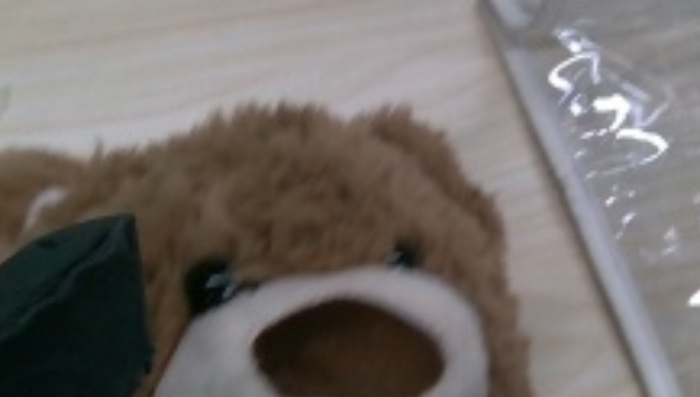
how far is it the surface at 117,17 to the surface at 672,30
Reply in plain English. -> I get 23.9 cm.
What's the camera's distance to the surface at 546,143? Reply in plain English. -> That's 27.9 cm.
The surface at 546,143 is how far from the surface at 579,108? Reply in plain English. -> About 2.4 cm apart.
Tell me whether the surface at 659,369 is closer to the camera than the surface at 672,30. (yes/no) -> Yes.
From the camera, how far is the surface at 117,17? Reply in plain English. -> 28.9 cm or so.
How far is it from the surface at 659,369 over to the surface at 114,127? Reply in plain English. -> Best guess: 21.9 cm.
How far into the scene is the surface at 579,108, counting from the camera? Reply in plain English. -> Close to 28.7 cm.
Could you estimate how far the surface at 114,127 is from the camera? Reply in plain English. -> The camera is 26.9 cm from the surface at 114,127.
